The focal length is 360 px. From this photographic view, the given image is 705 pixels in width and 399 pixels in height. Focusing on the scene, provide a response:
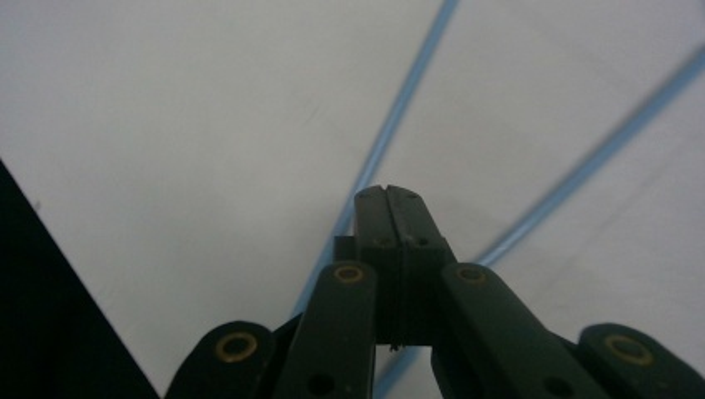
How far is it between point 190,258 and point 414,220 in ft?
0.296

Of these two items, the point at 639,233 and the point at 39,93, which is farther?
the point at 39,93

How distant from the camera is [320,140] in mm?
140

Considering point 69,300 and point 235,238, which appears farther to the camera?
point 69,300

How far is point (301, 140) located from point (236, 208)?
3.6 cm

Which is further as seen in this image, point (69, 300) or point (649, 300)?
point (69, 300)

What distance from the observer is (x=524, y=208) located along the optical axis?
0.128 m

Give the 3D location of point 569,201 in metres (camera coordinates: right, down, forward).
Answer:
(0.077, 0.001, 0.127)

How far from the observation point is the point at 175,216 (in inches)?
5.41

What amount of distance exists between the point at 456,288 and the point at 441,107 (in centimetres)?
9.1

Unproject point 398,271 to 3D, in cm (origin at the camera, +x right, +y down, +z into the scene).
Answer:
(1.0, 1.5, 7.5)

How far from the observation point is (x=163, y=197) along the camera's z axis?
140 mm

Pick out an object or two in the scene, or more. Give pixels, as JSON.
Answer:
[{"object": "blue wire", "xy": [391, 125]}]

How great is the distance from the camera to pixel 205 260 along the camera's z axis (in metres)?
0.132

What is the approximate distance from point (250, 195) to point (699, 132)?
0.165 meters

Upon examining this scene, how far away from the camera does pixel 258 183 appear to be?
13.8cm

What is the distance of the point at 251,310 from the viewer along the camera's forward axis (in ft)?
0.416

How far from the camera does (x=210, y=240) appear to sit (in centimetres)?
13.4
